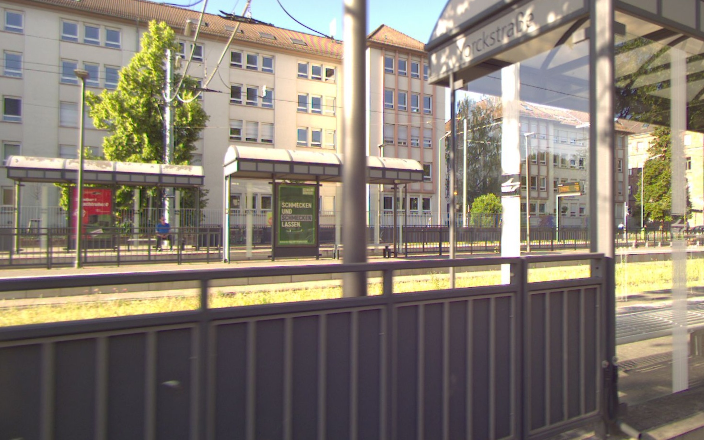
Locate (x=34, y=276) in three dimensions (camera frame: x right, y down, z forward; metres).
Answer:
(-6.02, 1.03, 9.64)

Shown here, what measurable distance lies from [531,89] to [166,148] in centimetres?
3028

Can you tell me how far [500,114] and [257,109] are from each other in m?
44.2

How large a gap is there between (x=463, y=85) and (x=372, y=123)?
40276mm

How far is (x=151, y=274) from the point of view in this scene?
10.2 metres

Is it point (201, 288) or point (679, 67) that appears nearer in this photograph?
point (679, 67)

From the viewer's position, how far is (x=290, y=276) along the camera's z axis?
11.4 metres

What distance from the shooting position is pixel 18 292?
30.6ft

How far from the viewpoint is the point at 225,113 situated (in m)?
43.9

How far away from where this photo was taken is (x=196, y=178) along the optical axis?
1744 centimetres

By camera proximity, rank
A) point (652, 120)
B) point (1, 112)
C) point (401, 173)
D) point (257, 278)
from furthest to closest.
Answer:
1. point (1, 112)
2. point (401, 173)
3. point (257, 278)
4. point (652, 120)

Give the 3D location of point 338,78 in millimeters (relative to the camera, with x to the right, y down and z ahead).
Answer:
(-54, -564, 1956)

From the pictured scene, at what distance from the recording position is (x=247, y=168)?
39.8 feet

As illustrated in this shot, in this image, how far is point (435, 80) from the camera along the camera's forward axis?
13.5 feet

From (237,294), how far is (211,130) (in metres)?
36.7

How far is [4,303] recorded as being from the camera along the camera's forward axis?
8411mm

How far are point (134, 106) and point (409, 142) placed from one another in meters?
24.0

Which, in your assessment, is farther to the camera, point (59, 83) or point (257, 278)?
point (59, 83)

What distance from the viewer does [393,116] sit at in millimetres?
44528

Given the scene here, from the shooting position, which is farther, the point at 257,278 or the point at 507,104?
the point at 257,278

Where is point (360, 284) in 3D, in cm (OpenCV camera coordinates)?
(21, 143, 1077)

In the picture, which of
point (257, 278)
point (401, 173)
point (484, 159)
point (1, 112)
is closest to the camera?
point (257, 278)

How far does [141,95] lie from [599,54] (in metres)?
34.8
